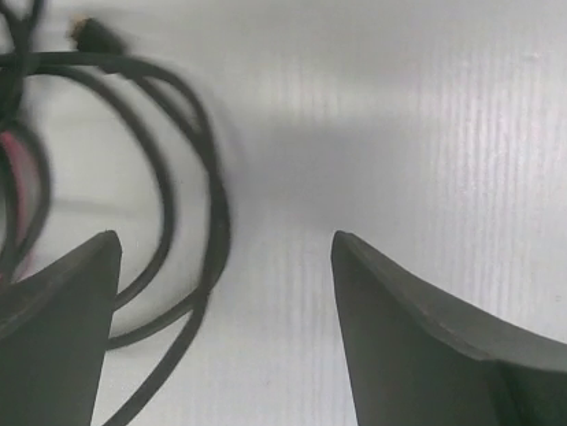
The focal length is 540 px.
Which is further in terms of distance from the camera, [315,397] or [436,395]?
[315,397]

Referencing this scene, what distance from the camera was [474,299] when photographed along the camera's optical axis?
8.48 inches

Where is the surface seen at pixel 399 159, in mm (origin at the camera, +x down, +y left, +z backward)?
(-21, -45, -210)

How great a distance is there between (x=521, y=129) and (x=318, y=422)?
0.474 feet

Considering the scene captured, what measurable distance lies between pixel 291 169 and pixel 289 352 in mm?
78

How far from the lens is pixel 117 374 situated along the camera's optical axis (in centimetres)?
24.4

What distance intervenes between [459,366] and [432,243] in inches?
5.71

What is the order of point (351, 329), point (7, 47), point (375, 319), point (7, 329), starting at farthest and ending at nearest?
point (7, 47) → point (351, 329) → point (375, 319) → point (7, 329)

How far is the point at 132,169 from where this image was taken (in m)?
0.224

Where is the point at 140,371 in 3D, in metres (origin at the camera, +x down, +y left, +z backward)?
(0.072, 0.065, -0.242)

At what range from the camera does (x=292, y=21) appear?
20.6 centimetres

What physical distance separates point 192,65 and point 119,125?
0.135 ft

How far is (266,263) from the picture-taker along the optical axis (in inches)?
8.81

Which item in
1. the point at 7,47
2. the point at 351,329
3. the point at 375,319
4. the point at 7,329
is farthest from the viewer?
the point at 7,47

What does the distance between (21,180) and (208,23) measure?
0.109 meters

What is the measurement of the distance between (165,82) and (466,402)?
0.176 metres

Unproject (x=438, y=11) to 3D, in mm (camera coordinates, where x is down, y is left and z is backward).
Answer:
(-76, -58, -200)

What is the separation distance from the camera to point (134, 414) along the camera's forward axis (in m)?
0.244

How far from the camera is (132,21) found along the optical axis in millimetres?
213

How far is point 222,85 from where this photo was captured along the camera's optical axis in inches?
8.39

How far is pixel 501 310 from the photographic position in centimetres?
21.5

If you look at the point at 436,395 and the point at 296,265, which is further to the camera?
the point at 296,265

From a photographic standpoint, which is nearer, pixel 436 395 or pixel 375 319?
pixel 436 395
